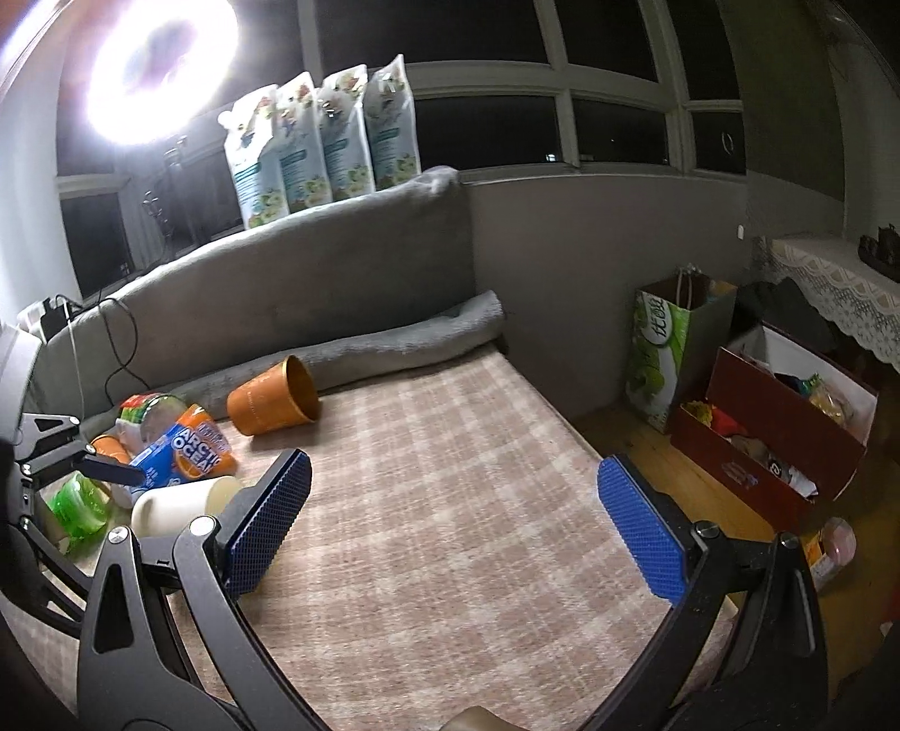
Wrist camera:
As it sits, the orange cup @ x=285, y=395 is 6.5 cm tall.
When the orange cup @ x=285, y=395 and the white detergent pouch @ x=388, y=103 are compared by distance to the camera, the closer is the orange cup.
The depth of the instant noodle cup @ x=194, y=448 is 25.2 cm.
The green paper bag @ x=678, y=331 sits 44.9 cm from the camera.
